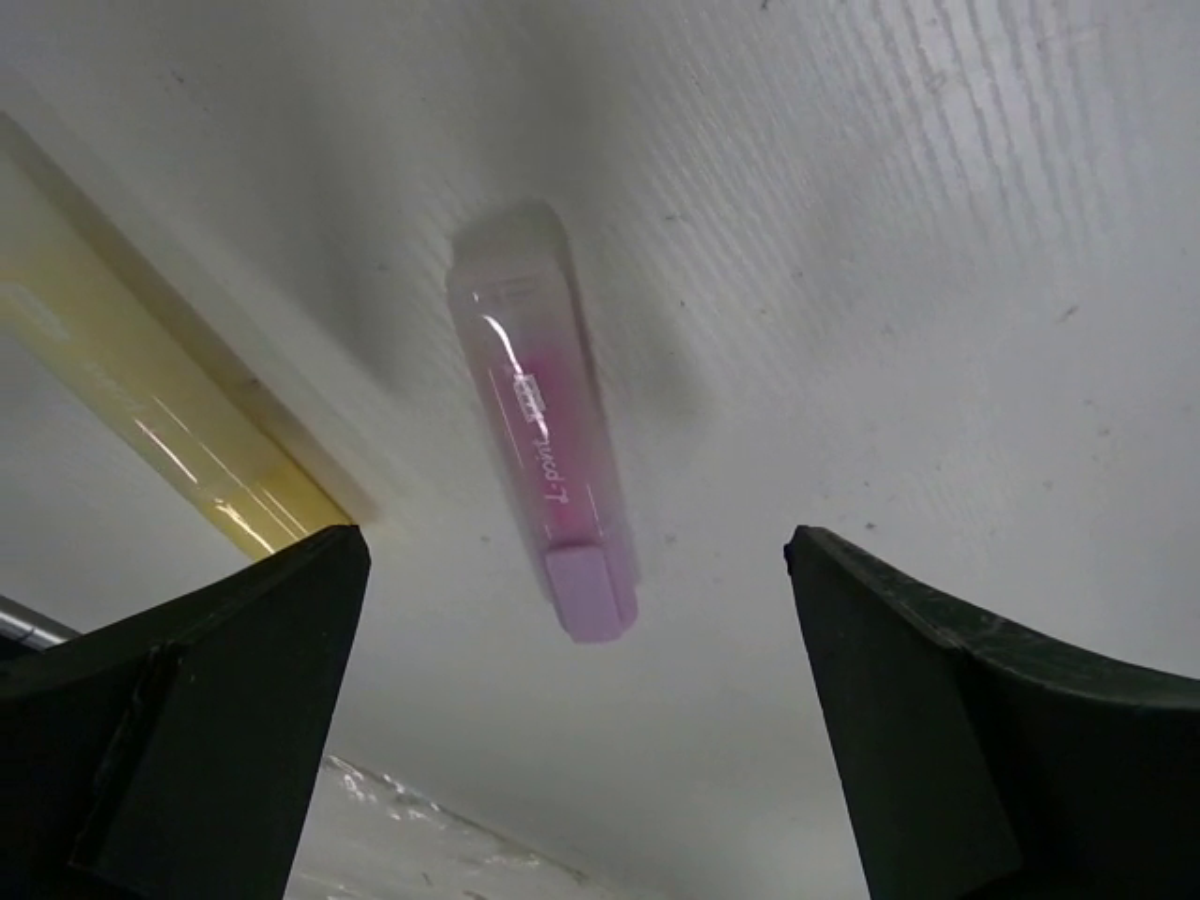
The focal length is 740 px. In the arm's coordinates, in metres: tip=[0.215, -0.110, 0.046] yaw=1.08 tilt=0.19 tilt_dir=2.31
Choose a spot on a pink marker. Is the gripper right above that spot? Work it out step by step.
Pink marker: pixel (510, 291)
Spot straight below the gripper: (572, 466)
Offset right in the image ~ -0.011 m
Offset up in the image ~ 0.040 m
Image right, in the arm's axes = (cos(yaw), sin(yaw)) = (cos(1.08), sin(1.08)) = (0.471, 0.882)
Image up, in the arm's axes = (-sin(yaw), cos(yaw)) = (-0.882, 0.471)
Move = offset right * image right + offset up * image up = -0.011 * (0.471, 0.882) + 0.040 * (-0.882, 0.471) = (-0.040, 0.009) m
New position = tip + move = (0.215, -0.110) + (-0.040, 0.009) = (0.175, -0.101) m
Distance to move = sqrt((-0.040)**2 + 0.009**2) = 0.041 m
Lined up (within 0.02 m)? 0.041 >= 0.02, so no
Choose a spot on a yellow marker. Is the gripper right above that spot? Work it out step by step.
Yellow marker: pixel (72, 310)
Spot straight below the gripper: (572, 466)
Offset right in the image ~ -0.096 m
Offset up in the image ~ 0.041 m
Image right, in the arm's axes = (cos(yaw), sin(yaw)) = (cos(1.08), sin(1.08)) = (0.471, 0.882)
Image up, in the arm's axes = (-sin(yaw), cos(yaw)) = (-0.882, 0.471)
Move = offset right * image right + offset up * image up = -0.096 * (0.471, 0.882) + 0.041 * (-0.882, 0.471) = (-0.081, -0.065) m
New position = tip + move = (0.215, -0.110) + (-0.081, -0.065) = (0.134, -0.175) m
Distance to move = sqrt((-0.081)**2 + (-0.065)**2) = 0.104 m
Lined up (within 0.02 m)? 0.104 >= 0.02, so no
